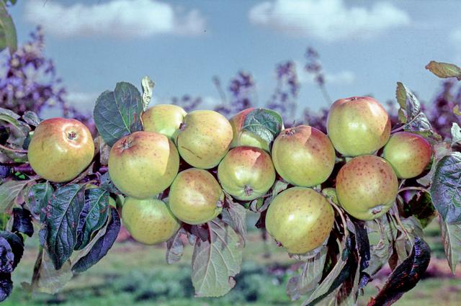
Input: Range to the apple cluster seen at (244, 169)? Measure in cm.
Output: about 72.0 cm
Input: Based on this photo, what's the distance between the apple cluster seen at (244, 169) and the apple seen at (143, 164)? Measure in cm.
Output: about 9.8 cm
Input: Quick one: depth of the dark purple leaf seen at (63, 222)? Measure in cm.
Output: about 73.6 cm
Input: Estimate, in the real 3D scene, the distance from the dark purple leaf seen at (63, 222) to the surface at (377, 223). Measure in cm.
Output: about 31.7 cm
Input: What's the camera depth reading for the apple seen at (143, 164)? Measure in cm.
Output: about 71.3 cm
